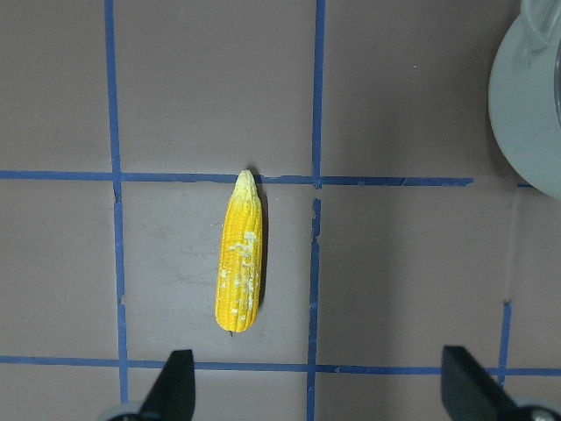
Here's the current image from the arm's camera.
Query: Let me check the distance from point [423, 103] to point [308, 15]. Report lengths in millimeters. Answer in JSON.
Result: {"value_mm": 164}
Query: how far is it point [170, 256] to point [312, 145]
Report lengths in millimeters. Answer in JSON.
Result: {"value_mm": 219}
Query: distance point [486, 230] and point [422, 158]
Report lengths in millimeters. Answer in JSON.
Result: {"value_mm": 117}
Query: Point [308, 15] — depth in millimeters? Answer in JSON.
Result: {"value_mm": 456}
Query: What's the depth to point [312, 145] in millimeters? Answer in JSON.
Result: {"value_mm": 476}
